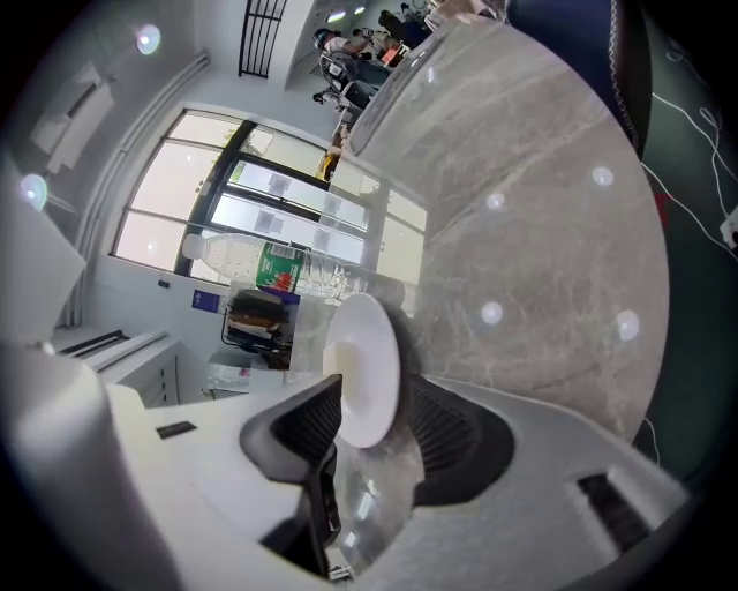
The depth of the surface at (x=270, y=248) is 0.21 m.
The surface at (x=253, y=359) has a depth from the camera of 2.57 m.
From the lens, the surface at (x=240, y=308) is about 2.35 m away.
The estimated depth of the surface at (x=209, y=315) from the camera is 2.29 m.
The camera depth at the surface at (x=303, y=369) is 0.41 m.
The depth of the surface at (x=245, y=186) is 2.75 m.
The surface at (x=480, y=291) sits 0.09 m from the camera.
